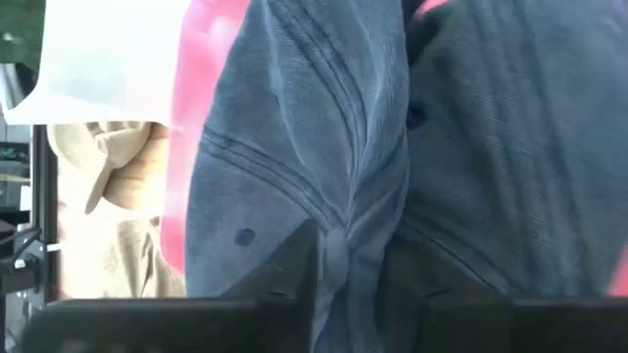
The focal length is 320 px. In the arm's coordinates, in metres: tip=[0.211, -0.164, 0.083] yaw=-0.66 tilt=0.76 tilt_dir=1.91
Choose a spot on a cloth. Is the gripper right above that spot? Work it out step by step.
Cloth: at (508, 102)
Where the gripper would land: (341, 233)
Gap right in the picture ≈ 0.049 m
Gap up in the picture ≈ 0.039 m
Picture right, in the arm's axes = (cos(yaw), sin(yaw)) = (cos(-0.66), sin(-0.66)) = (0.790, -0.613)
Picture up, in the arm's axes = (-sin(yaw), cos(yaw)) = (0.613, 0.790)
Move = gap right × picture right + gap up × picture up = 0.049 × (0.790, -0.613) + 0.039 × (0.613, 0.790) = (0.063, 0.001) m
Target = tip + move = (0.211, -0.164) + (0.063, 0.001) = (0.274, -0.163) m
Distance to move = √(0.063² + 0.001²) = 0.063 m
Lined up (within 0.02 m)? 0.063 ≥ 0.02, so no
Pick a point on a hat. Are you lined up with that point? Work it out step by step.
Hat: at (103, 145)
Where the gripper would land: (341, 233)
Gap right in the picture ≈ -0.340 m
Gap up in the picture ≈ 0.059 m
Picture right, in the arm's axes = (cos(yaw), sin(yaw)) = (cos(-0.66), sin(-0.66)) = (0.790, -0.613)
Picture up, in the arm's axes = (-sin(yaw), cos(yaw)) = (0.613, 0.790)
Move = gap right × picture right + gap up × picture up = -0.340 × (0.790, -0.613) + 0.059 × (0.613, 0.790) = (-0.232, 0.255) m
Target = tip + move = (0.211, -0.164) + (-0.232, 0.255) = (-0.021, 0.091) m
Distance to move = √((-0.232)² + 0.255²) = 0.345 m
Lined up (within 0.02 m)? 0.345 ≥ 0.02, so no
